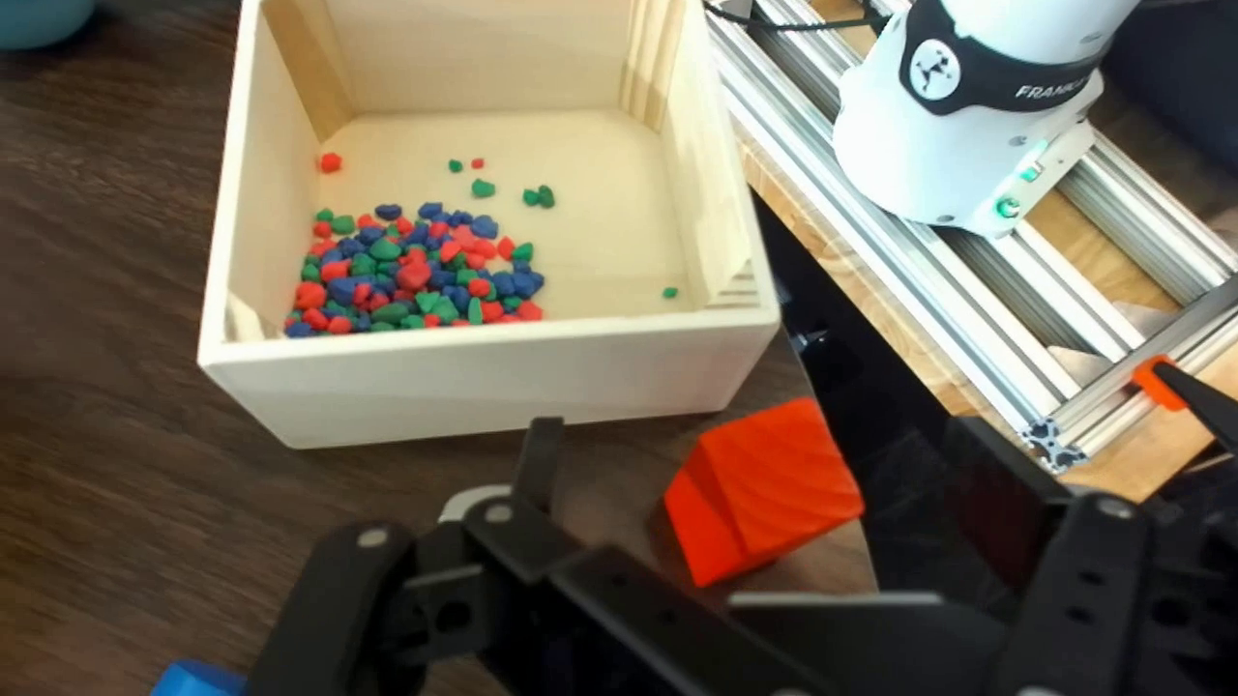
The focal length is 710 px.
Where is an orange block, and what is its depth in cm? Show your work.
Pixel: (762, 491)
Edge pixels: (732, 422), (783, 554)
Size in the image = sqrt((783 - 732)^2 + (554 - 422)^2) = 142 px
Real size: about 3.2 cm
Distance = focal length * real size / size in the image = 710 * 3.2 / 142 = 16.0 cm
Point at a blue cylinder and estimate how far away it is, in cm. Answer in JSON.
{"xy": [44, 27], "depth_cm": 25.0}
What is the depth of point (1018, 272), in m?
0.553
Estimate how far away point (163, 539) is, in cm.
19.7
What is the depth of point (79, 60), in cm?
26.4
